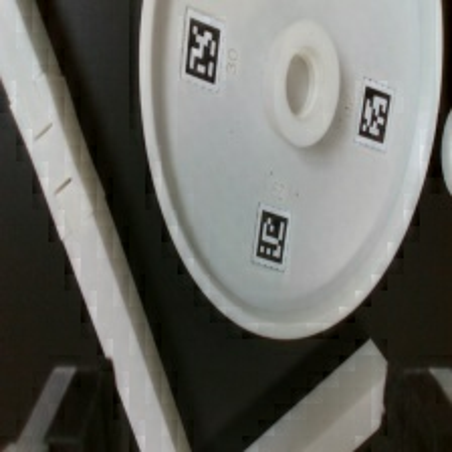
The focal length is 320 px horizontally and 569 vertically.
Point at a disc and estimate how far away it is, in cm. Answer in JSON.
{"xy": [251, 206], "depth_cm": 22.7}
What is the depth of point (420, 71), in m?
0.222
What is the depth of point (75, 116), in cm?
20.4
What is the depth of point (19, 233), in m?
0.209
